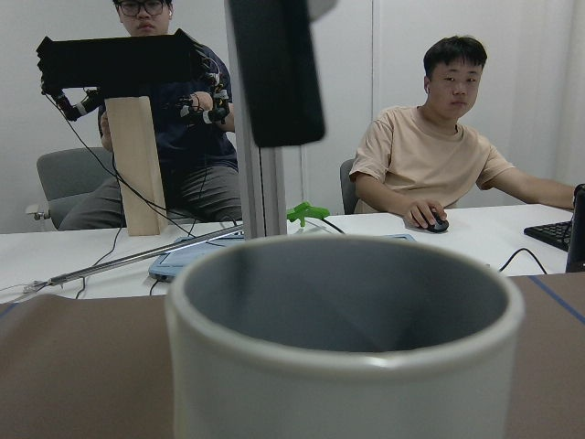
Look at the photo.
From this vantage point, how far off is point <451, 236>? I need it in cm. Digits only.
111.5
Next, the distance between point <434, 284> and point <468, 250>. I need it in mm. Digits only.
962
